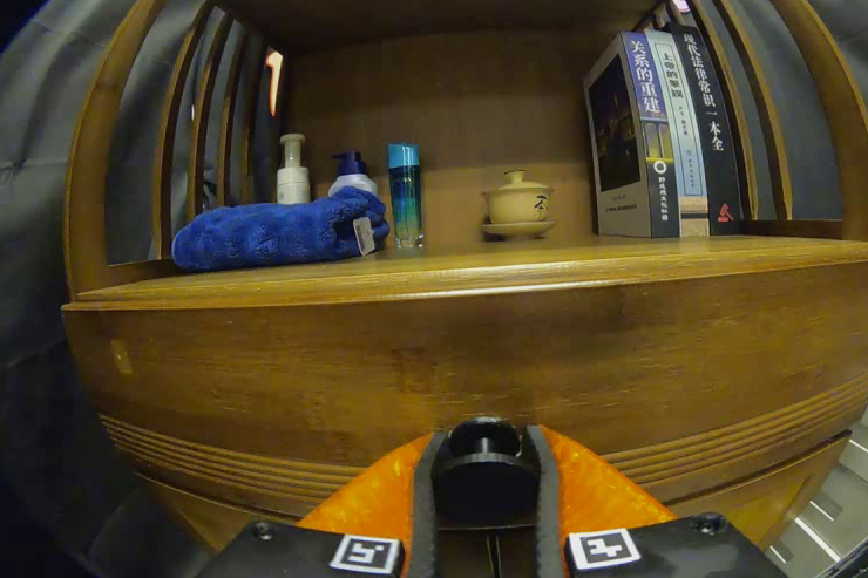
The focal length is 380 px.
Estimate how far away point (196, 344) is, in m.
0.132
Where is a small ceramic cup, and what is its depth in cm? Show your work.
Location: (520, 201)
Edges: (486, 196), (549, 196)
Span in pixels = 549 − 486 = 63 px
Real span ≈ 8.3 cm
Distance = focal length × real span / span in pixels = 380 × 8.3 / 63 = 50.1 cm
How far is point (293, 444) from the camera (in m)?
0.140
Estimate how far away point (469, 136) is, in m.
0.556
